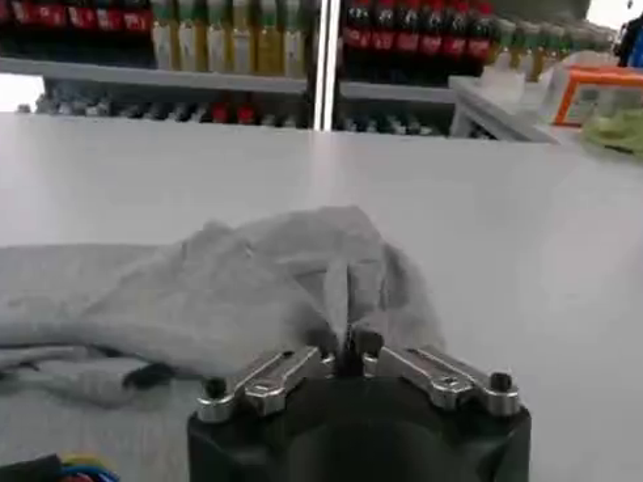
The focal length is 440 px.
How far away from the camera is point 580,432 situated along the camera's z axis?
196 millimetres

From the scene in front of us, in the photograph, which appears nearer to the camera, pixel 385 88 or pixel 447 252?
pixel 447 252

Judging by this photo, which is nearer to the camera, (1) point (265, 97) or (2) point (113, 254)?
(2) point (113, 254)

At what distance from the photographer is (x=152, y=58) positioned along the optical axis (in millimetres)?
1261

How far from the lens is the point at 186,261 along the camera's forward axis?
0.900 ft

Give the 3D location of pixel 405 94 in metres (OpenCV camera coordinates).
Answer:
(0.249, -0.433, 1.286)

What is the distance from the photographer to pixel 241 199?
0.387 meters

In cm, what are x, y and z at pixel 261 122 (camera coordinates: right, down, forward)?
(-18.9, -37.2, 137.5)

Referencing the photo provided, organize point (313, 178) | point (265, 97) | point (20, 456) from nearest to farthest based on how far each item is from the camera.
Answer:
point (20, 456), point (313, 178), point (265, 97)

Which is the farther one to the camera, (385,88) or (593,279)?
(385,88)

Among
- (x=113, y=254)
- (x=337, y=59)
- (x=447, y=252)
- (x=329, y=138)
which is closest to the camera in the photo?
(x=113, y=254)

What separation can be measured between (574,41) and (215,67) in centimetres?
105.8

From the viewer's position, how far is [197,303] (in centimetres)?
24.3

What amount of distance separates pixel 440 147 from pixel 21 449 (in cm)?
52.5

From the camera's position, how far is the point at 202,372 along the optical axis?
205 millimetres

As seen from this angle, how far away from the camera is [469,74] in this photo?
130.6cm

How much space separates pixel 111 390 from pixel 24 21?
1370 millimetres

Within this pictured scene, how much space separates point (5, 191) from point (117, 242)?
0.140 meters

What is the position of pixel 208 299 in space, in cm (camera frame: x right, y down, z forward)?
(-6.3, 3.3, 24.6)

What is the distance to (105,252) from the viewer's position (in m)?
0.290

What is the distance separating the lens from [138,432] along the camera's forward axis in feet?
0.595

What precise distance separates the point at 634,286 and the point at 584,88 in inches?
21.20

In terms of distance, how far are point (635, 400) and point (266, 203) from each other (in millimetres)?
292
